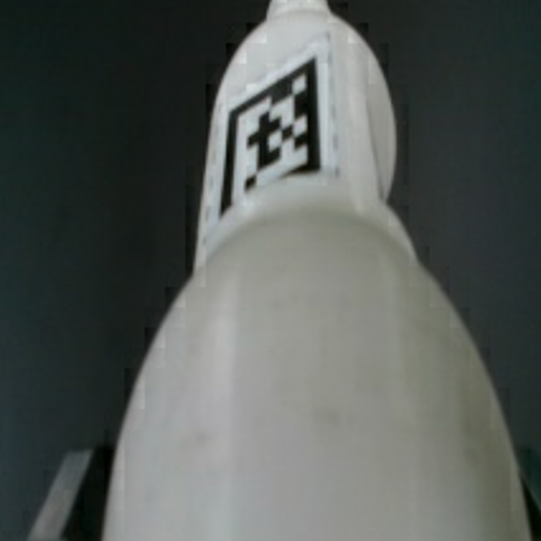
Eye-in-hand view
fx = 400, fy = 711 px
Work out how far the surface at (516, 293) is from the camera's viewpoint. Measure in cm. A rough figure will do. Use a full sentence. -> From where the picture was taken, the surface at (516, 293) is about 24 centimeters away.
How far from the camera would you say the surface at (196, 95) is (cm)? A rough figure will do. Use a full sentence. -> From where the picture was taken, the surface at (196, 95) is about 22 centimeters away.
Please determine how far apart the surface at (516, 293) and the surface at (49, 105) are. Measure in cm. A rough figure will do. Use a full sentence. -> The Euclidean distance from the surface at (516, 293) to the surface at (49, 105) measures 27 centimeters.
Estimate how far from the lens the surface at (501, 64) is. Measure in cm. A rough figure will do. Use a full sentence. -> Seen from the camera, the surface at (501, 64) lies at a depth of 24 centimeters.
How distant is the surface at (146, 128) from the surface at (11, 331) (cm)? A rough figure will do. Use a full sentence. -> Between the surface at (11, 331) and the surface at (146, 128), the distance is 9 centimeters.
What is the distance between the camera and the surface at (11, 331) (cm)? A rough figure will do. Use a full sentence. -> The estimated depth of the surface at (11, 331) from the camera is 20 centimeters.
